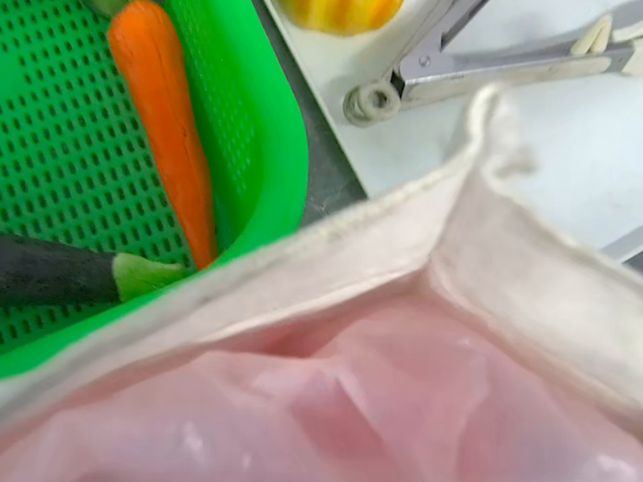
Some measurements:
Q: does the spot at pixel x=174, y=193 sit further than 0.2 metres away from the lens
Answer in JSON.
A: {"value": true}
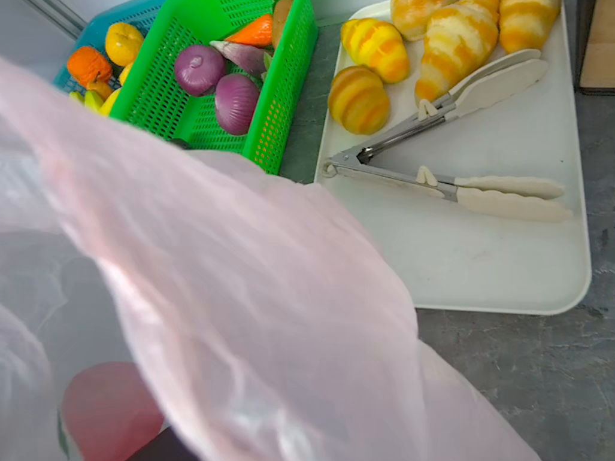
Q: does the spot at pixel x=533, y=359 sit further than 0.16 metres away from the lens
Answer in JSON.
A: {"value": true}
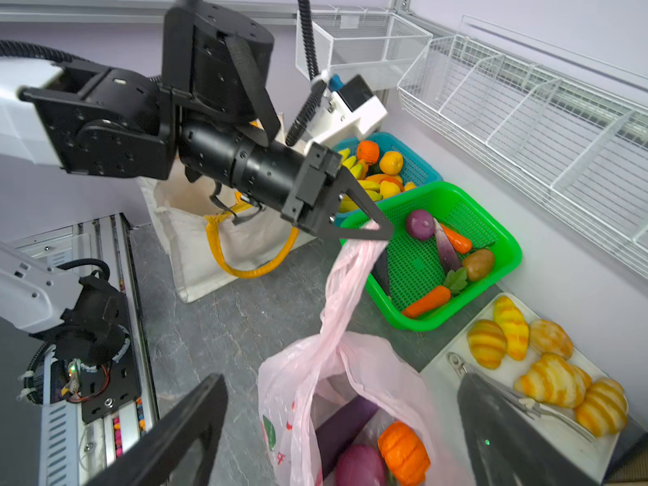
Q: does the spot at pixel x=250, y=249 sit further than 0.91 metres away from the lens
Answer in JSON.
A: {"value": false}
